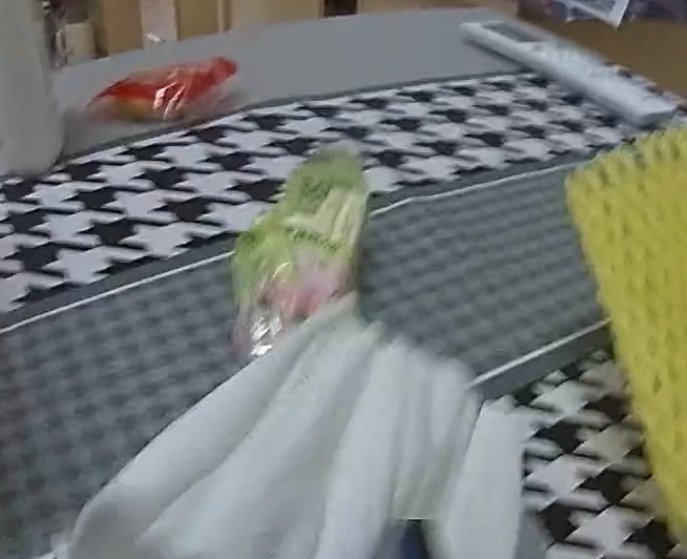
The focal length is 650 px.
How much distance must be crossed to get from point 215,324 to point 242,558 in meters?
0.123

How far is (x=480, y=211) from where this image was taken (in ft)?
0.998

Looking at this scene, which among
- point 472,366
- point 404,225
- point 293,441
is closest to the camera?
point 293,441

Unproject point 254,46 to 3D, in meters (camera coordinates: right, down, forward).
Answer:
(-0.067, -0.184, 0.482)

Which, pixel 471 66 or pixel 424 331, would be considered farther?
pixel 471 66

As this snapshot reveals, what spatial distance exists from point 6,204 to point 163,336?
14.1 centimetres

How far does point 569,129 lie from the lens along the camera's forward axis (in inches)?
15.53

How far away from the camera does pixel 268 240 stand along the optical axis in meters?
0.221

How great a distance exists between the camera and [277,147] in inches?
13.61

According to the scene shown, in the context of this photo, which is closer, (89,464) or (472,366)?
(89,464)

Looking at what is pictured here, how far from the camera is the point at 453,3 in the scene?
80.2 centimetres

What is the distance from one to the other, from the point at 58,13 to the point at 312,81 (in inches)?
105.44

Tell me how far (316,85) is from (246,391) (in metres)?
0.310

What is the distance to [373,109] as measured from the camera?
392 millimetres

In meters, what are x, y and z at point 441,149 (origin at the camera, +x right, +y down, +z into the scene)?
(0.054, -0.073, 0.354)

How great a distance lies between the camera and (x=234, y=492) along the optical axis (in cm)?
13.1

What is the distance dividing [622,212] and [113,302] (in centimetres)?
18.5

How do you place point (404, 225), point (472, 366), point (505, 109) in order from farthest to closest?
point (505, 109) → point (404, 225) → point (472, 366)

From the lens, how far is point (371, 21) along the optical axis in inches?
21.79

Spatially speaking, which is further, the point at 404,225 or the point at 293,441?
the point at 404,225

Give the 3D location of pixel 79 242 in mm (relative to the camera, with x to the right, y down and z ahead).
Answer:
(-117, -19, 272)

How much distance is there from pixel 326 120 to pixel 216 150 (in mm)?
72

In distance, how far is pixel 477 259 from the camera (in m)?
0.273
